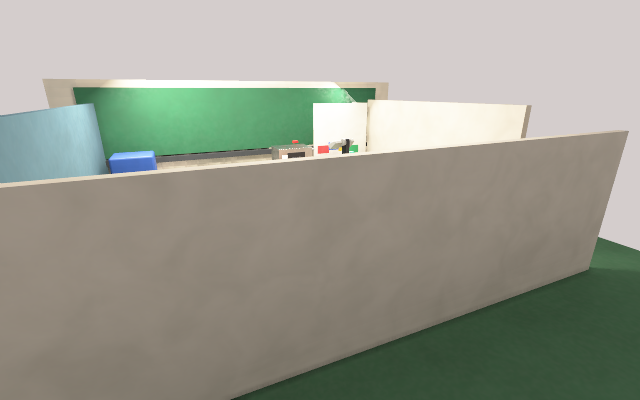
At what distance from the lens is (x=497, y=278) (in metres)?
2.707

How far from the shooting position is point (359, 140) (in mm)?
6012

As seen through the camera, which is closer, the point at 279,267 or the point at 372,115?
the point at 279,267

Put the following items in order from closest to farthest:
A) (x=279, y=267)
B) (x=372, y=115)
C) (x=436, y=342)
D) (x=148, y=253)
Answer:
(x=148, y=253)
(x=279, y=267)
(x=436, y=342)
(x=372, y=115)

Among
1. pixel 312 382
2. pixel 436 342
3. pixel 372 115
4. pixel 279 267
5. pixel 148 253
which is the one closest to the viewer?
pixel 148 253

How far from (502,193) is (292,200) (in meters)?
1.658

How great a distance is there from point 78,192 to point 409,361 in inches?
84.12

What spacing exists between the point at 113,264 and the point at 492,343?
2.474 m

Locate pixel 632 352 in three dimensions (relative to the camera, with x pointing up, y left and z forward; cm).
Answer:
(-106.8, -218.8, 227.2)

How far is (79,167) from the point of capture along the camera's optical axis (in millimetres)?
3272

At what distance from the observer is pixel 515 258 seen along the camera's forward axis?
2.732 m

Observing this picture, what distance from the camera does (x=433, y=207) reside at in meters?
2.164

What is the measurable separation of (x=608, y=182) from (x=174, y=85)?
524.0 cm

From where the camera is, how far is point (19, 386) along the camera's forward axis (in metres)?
1.434

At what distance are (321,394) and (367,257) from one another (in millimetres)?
868

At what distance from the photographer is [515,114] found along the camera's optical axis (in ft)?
11.309

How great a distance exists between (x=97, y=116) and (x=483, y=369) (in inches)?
202.47

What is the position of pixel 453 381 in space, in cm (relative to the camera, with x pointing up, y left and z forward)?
(-114.5, -84.3, 204.8)

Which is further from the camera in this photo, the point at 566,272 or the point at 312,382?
the point at 566,272

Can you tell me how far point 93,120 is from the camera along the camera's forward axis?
13.638 ft

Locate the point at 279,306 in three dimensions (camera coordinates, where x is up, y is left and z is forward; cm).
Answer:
(-61.8, 23.5, 188.3)

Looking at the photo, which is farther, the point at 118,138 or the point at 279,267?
the point at 118,138

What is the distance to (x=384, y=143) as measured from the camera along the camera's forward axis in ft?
18.561
